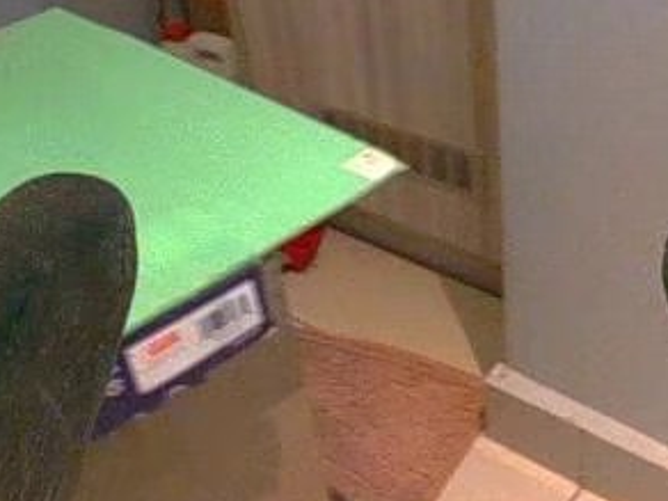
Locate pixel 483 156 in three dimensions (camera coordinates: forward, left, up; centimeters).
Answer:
(108.6, -17.6, 10.9)

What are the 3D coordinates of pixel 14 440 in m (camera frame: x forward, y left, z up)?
(0.073, 0.024, -0.014)

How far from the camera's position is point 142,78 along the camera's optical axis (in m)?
0.725

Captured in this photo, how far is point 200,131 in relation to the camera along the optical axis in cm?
63.7

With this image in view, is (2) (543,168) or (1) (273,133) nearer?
(1) (273,133)

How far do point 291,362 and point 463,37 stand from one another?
50.8 cm

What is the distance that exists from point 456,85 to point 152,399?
64.8 cm

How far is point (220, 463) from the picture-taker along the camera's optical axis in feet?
2.089

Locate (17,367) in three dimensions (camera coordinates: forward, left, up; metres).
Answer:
(0.074, 0.024, -0.009)

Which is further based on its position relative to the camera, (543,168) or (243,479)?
(543,168)

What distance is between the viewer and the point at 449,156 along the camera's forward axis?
44.22 inches

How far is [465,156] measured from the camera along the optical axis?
1.106 m

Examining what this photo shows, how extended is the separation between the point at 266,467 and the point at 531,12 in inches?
16.84

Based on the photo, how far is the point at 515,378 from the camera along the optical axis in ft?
3.381

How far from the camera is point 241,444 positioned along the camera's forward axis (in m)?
0.642

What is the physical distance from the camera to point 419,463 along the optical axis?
106.0 centimetres

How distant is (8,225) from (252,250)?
434 millimetres

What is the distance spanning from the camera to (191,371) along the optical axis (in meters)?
0.522

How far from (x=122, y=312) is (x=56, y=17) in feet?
2.689

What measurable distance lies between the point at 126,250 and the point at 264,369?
1.733ft
